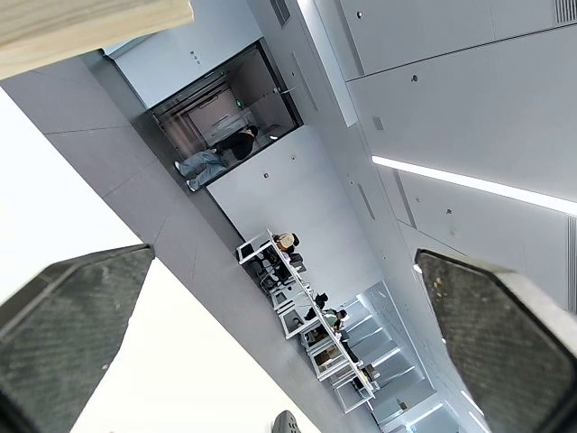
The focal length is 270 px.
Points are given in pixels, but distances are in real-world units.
Please give distance of the point at (566, 51) from the point at (73, 14).
=> around 1751 mm
Depth to the point at (449, 112), please.
=> around 1866 mm
Does the gap between the lens and the point at (566, 51) exceed 2200 mm?
=> nope
Estimate depth: the point at (128, 317).
=> around 83 mm
